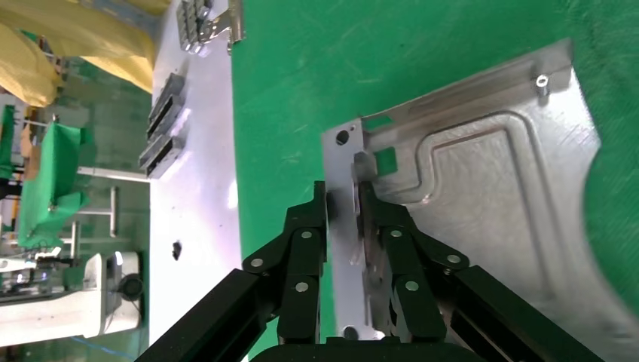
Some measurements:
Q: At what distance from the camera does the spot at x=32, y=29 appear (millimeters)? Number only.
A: 655
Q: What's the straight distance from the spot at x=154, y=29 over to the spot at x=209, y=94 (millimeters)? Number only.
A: 388
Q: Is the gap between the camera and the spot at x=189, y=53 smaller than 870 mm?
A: yep
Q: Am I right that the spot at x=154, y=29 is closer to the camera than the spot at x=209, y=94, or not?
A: nope
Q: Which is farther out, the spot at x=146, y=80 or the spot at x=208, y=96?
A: spot at x=146, y=80
